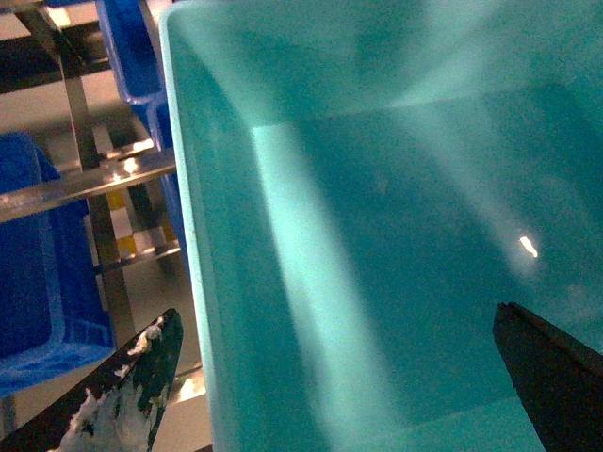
point [455, 234] depth (cm):
26.3
bin in frame:
true
dist point [532, 48] to point [413, 411] (cm):
25.1
